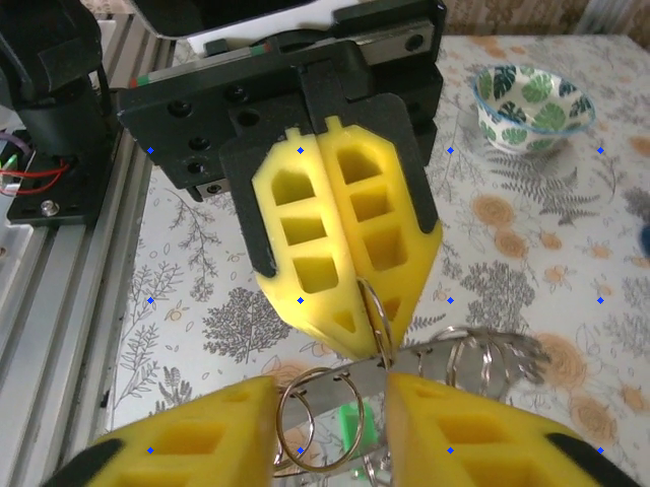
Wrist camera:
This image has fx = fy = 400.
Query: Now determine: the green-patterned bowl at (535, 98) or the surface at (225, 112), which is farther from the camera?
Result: The green-patterned bowl at (535, 98) is further.
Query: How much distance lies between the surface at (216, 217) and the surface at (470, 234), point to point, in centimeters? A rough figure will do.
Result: They're about 23 cm apart.
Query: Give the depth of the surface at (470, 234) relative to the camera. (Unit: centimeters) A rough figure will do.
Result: 36 cm.
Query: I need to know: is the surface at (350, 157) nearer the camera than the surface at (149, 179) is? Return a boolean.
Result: true
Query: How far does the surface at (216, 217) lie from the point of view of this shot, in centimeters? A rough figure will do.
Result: Maybe 35 cm.
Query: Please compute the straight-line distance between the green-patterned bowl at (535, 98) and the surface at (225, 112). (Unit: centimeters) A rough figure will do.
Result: Just about 44 cm.
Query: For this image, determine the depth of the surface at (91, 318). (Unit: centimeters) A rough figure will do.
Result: About 29 cm from the camera.
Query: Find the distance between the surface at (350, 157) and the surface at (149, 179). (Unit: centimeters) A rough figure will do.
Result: Around 33 cm.
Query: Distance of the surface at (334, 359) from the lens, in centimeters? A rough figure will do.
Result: The depth is 28 cm.
